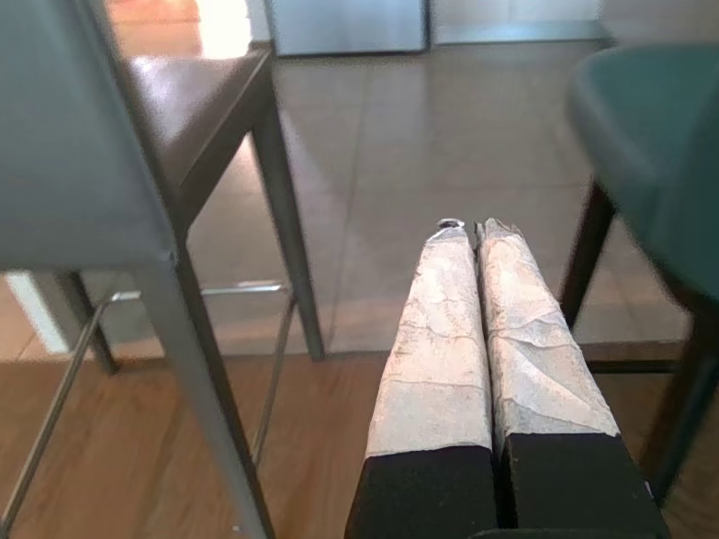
Q1. Of the point at <460, 107> and the point at <337, 296>, which one is farther from the camera?
A1. The point at <460, 107>.

Q2. Along the viewing direction, how far away is the point at <375, 313>?
A2. 4.2 feet.

Q3. Measure the straight-line distance from the point at <375, 313> to the point at <188, 11>.
A3. 8.6 feet.

Q4. Could you estimate how far the point at <284, 322> is from the camera?
A4. 3.4 feet.

Q5. Which one's further back, the point at <25, 289> or the point at <188, 11>?
A5. The point at <188, 11>.

